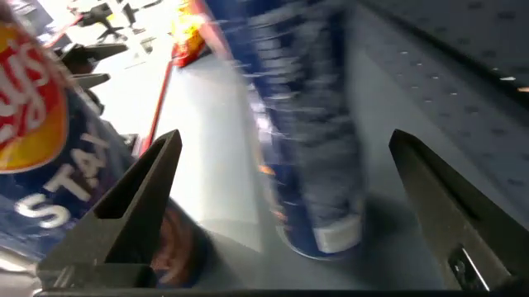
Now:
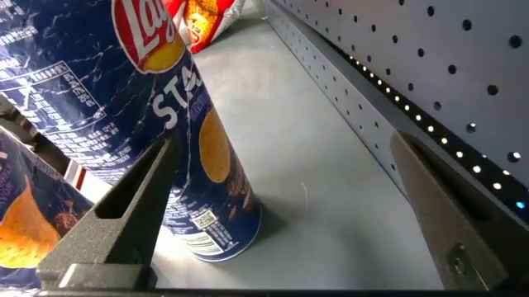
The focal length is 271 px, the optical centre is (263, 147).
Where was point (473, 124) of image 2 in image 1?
out of view
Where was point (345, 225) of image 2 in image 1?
hidden
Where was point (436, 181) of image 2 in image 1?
on the gripper
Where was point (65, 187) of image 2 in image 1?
hidden
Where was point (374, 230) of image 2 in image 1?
hidden
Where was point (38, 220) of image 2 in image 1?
hidden
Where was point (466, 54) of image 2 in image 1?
out of view
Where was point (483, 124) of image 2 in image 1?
out of view
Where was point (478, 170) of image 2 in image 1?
out of view
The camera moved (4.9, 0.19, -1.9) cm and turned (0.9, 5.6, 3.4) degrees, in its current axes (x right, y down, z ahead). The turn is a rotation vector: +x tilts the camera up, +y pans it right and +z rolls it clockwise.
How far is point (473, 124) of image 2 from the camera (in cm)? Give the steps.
In image 1: out of view, so can't triangulate
Estimated depth ≈ 15.5 cm
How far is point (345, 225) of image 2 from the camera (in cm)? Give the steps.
In image 1: hidden, so can't triangulate
Estimated depth ≈ 20.1 cm
